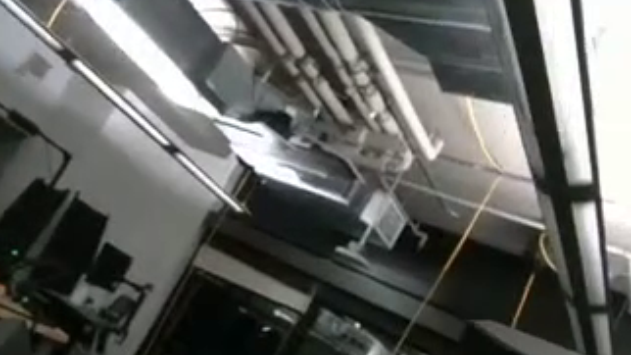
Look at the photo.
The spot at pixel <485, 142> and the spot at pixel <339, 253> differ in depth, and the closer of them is the spot at pixel <485, 142>.
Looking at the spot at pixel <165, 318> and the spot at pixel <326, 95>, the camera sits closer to the spot at pixel <326, 95>.
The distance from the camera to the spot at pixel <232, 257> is 5.74 meters.
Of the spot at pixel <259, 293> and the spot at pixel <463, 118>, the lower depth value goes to the spot at pixel <463, 118>.
